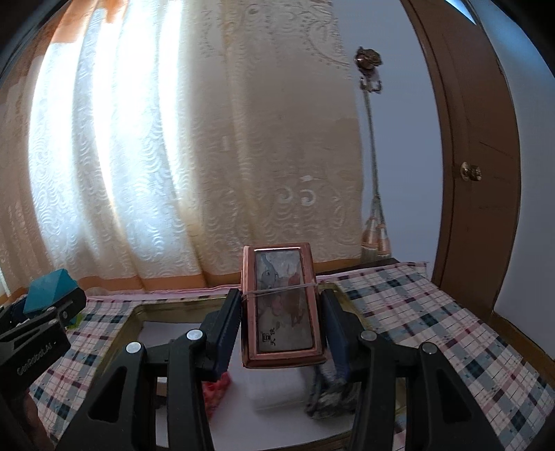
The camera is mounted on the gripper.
**Question:** How much distance separates the camera from the copper-coloured picture box located at x=282, y=305?
**Answer:** 10.7cm

**Question:** Could you estimate how much farther pixel x=183, y=224 is from the camera than the red brick located at x=215, y=386?
**Answer:** 17.6cm

**Question:** how far is the copper-coloured picture box located at x=282, y=305 from pixel x=380, y=256 in real life
**Answer:** 40.2cm

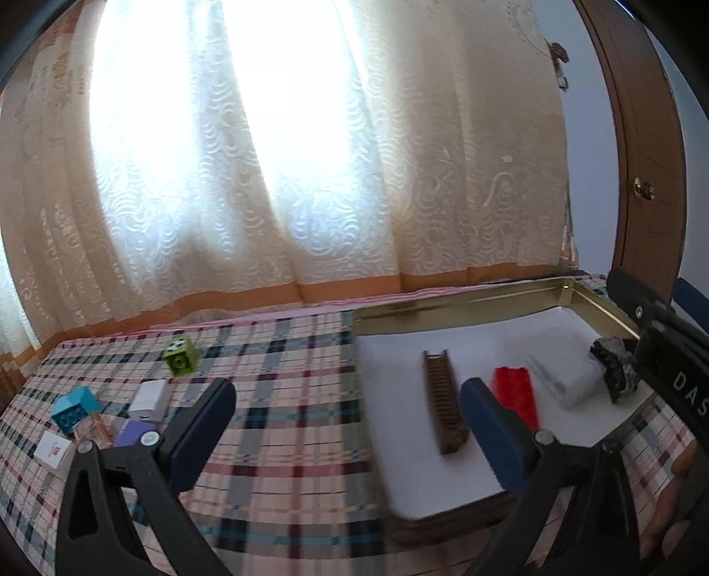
**Question:** How much distance separates the camera from the green block located at x=180, y=357?
**Answer:** 26.1cm

**Question:** how far is the white box located at x=149, y=399 from the brown comb located at x=446, y=401 in real life
**Answer:** 26.7cm

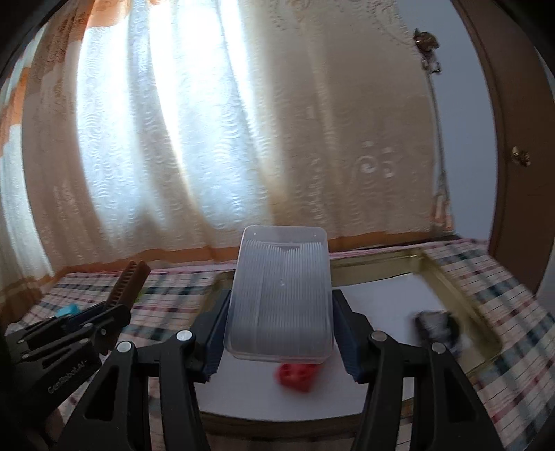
**Question:** How much distance separates the camera from pixel x=439, y=188?
**Answer:** 36.9cm

**Question:** how far is the red brick located at x=296, y=374 from pixel x=374, y=98 in real life
**Answer:** 38.0cm

